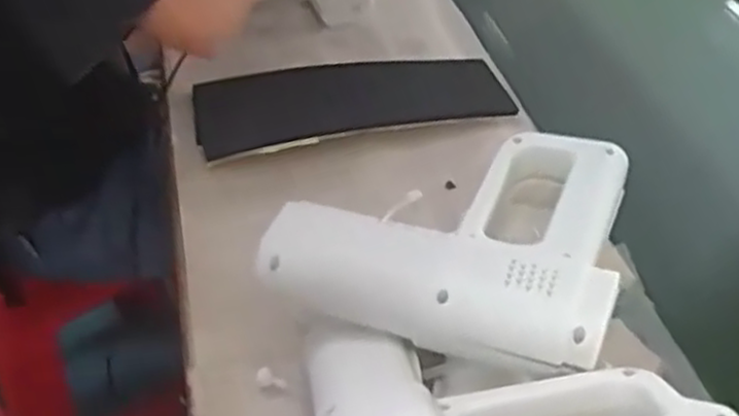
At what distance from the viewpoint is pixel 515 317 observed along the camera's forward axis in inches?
17.32

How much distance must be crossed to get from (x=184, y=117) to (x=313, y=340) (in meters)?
0.336

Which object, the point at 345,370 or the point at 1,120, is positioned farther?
the point at 1,120

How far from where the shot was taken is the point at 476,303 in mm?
447

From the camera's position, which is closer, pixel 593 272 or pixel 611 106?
pixel 593 272

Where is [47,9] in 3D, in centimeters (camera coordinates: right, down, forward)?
(-26.8, -16.5, 65.9)

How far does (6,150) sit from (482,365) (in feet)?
1.765

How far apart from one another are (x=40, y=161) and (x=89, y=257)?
0.494 feet

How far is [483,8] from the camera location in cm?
164.2

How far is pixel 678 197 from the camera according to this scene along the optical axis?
74.38 inches

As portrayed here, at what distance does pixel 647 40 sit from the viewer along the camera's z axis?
1768mm

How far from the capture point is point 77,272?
90.8cm

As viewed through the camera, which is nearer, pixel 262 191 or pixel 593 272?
pixel 593 272

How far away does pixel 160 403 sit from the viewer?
1363mm

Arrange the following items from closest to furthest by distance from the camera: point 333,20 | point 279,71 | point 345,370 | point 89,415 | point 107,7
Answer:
point 345,370, point 107,7, point 279,71, point 333,20, point 89,415

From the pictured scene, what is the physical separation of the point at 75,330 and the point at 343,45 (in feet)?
2.726

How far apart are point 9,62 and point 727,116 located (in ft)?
5.211

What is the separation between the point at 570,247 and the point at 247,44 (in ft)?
1.619

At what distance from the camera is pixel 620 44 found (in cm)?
176.1

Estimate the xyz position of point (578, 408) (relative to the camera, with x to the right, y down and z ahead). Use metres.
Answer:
(0.111, 0.106, 0.417)

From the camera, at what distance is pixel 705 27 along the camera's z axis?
1695mm

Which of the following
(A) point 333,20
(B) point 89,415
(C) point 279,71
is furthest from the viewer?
(B) point 89,415

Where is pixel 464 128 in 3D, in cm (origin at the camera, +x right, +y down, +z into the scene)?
(9.1, -7.6, 75.4)
